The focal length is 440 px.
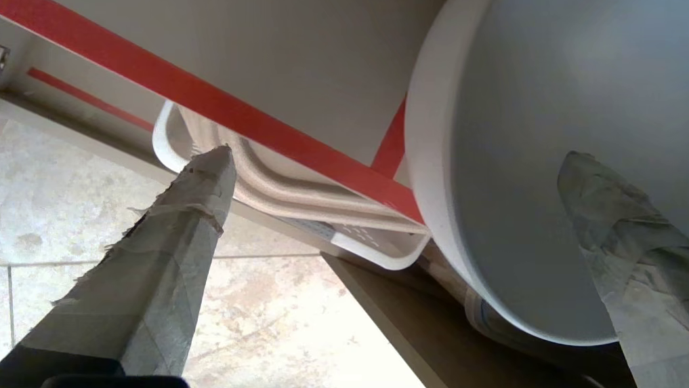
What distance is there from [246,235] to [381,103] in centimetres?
52.9

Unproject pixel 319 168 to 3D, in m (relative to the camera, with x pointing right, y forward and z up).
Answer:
(-0.008, 0.143, 0.008)

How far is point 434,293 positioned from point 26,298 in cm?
52.2

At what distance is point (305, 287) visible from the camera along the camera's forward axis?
2.261 feet

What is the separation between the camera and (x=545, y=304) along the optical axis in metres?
0.11

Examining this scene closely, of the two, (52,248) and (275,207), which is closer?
(275,207)

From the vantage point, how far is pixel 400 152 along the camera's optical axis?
0.15 metres

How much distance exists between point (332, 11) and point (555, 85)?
0.257ft

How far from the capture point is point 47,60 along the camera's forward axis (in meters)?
0.44

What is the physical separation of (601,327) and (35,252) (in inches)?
25.08

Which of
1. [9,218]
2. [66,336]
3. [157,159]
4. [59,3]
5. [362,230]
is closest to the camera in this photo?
[66,336]

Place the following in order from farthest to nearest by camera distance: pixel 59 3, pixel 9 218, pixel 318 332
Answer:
pixel 318 332 > pixel 9 218 > pixel 59 3

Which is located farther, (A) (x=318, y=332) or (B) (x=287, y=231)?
(A) (x=318, y=332)

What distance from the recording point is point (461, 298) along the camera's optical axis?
1.564 feet

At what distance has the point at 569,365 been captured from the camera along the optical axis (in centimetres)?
50.7

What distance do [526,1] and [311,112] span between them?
74mm

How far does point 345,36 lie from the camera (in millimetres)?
134

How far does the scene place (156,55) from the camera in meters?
0.12

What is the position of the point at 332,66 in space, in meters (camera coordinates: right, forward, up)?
(-0.004, 0.135, 0.040)

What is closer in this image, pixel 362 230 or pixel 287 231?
pixel 362 230

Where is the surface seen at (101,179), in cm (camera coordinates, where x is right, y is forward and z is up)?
(-30.7, 56.4, 1.9)

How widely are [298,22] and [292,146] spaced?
37mm

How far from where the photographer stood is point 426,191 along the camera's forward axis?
3.94 inches
